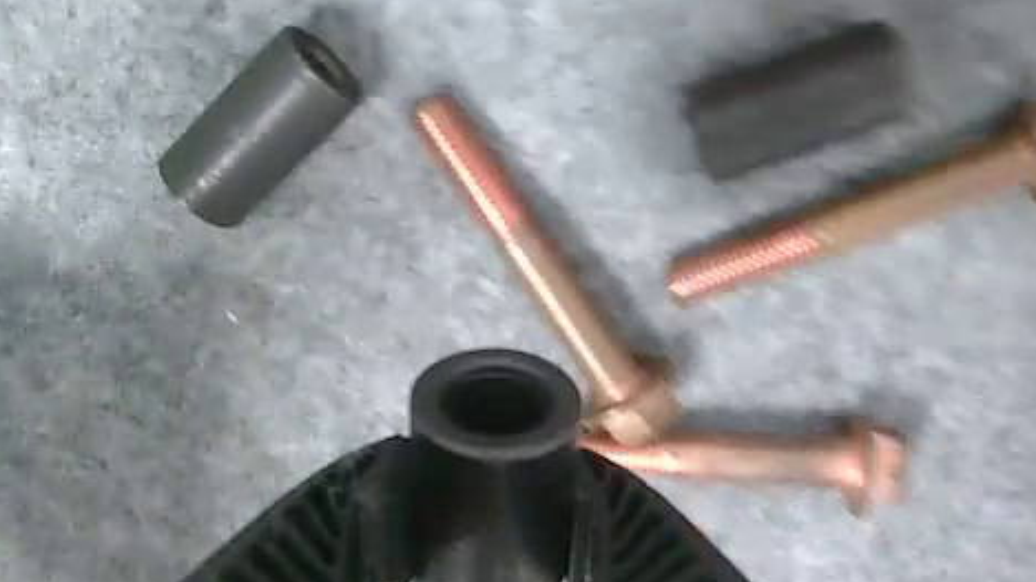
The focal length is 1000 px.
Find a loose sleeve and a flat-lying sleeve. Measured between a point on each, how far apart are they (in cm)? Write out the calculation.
Loose sleeve: pixel (260, 125), depth ≈ 16.8 cm
Flat-lying sleeve: pixel (793, 100), depth ≈ 16.4 cm
Difference in the image plane ≈ 8.9 cm
Depth difference = 16.8 − 16.4 = 0.4 cm
Straight-line distance = √(difference in the image plane² + depth difference²) = √(8.9² + 0.4²) = 8.9 cm
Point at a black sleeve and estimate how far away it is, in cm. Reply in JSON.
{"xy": [490, 554], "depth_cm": 11.7}
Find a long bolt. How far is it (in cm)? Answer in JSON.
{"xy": [527, 248], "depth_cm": 18.3}
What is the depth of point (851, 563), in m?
0.217
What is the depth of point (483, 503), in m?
0.112
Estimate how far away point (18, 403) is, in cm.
20.7
